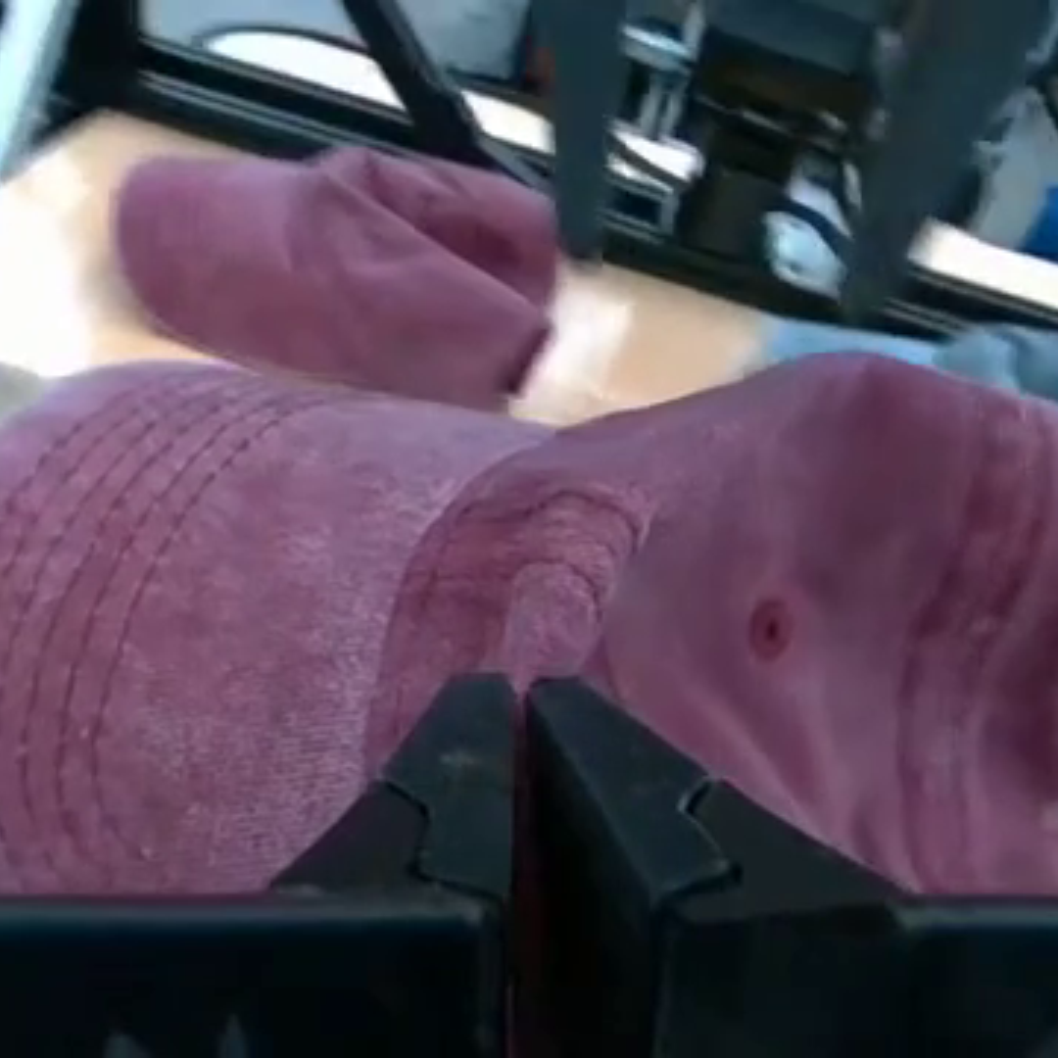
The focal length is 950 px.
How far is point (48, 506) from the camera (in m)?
0.13
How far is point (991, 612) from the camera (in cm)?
13.9
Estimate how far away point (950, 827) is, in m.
0.14
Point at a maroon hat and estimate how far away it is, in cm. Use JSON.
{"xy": [351, 268], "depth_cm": 39.7}
